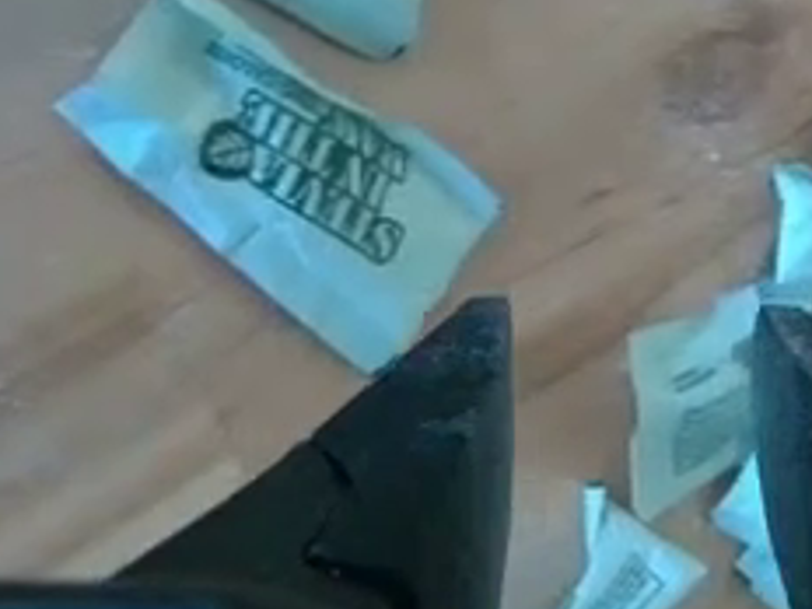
Query: What's the range from the camera to the small wrapper at (313, 190), in mm?
Result: 159 mm
Query: how wide the small wrapper at (313, 190) is, in mm?
Result: 28 mm
Query: Can u tell how long the small wrapper at (313, 190) is
Use mm.
Result: 59 mm
